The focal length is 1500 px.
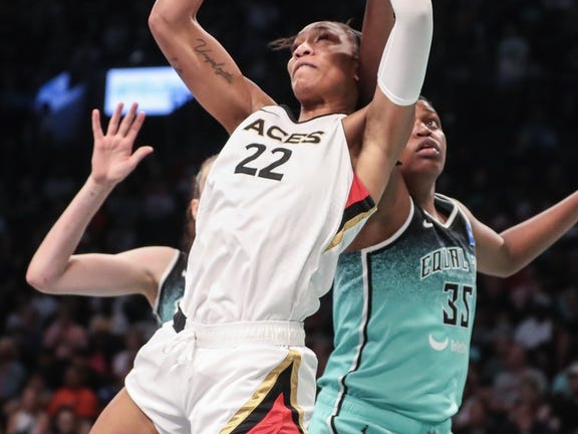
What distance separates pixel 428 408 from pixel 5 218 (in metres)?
15.7

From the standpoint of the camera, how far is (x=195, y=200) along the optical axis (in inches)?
235

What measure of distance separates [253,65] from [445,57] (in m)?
2.81

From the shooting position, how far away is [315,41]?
485cm

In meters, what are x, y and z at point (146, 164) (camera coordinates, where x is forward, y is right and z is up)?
(20.38, -1.93, 0.71)

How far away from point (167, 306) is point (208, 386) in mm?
1796

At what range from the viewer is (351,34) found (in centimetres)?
492

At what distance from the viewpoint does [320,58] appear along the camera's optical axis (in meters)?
4.81

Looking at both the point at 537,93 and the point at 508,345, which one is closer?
the point at 508,345

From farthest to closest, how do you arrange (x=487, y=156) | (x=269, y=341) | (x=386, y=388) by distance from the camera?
(x=487, y=156) → (x=386, y=388) → (x=269, y=341)

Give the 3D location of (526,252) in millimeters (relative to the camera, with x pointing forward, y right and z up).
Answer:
(5938, 944, -142)

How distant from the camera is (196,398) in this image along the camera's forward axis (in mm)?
4315

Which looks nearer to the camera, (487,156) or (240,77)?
(240,77)

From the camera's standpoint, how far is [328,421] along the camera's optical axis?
523 centimetres

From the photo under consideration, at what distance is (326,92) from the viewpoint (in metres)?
4.82

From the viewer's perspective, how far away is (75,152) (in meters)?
21.3

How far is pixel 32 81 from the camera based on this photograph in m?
23.1

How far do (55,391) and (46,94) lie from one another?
25.5 ft

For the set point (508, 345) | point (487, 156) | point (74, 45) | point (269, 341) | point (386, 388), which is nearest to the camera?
point (269, 341)

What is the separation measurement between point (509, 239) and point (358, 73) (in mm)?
1314

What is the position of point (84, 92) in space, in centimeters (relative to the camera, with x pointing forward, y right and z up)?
(2218, -300, 182)

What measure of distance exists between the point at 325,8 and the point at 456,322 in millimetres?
18020

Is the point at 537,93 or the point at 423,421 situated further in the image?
the point at 537,93
